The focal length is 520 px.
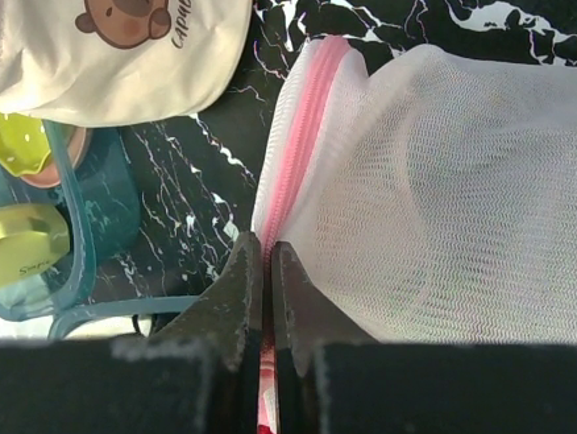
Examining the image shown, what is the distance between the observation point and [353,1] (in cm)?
31.8

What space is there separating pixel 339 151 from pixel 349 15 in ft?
0.634

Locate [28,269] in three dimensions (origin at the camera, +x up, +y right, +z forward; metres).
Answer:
(-0.054, -0.267, 0.525)

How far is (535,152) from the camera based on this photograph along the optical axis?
0.187 meters

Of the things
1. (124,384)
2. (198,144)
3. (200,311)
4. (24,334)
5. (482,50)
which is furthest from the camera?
(24,334)

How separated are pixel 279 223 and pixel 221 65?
0.829 ft

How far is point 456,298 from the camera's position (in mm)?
166

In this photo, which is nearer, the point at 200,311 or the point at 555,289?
the point at 200,311

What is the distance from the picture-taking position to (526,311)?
0.167 metres

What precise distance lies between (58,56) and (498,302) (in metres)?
0.260

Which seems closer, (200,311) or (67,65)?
(200,311)

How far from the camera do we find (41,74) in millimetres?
287

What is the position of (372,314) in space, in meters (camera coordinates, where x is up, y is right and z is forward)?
(-0.030, 0.026, 0.163)

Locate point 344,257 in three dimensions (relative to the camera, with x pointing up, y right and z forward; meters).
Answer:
(-0.013, 0.018, 0.167)

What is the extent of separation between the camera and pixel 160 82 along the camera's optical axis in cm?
34.8

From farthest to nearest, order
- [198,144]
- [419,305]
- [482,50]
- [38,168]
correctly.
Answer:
[38,168] > [198,144] > [482,50] > [419,305]

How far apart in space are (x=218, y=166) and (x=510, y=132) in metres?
0.267

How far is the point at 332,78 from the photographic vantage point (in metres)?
0.153

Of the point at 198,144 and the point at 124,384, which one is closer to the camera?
the point at 124,384

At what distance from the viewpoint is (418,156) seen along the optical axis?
0.179m

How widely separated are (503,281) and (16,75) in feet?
0.892

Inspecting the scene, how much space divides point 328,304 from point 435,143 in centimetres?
10.3

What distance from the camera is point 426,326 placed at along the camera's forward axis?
0.534 ft
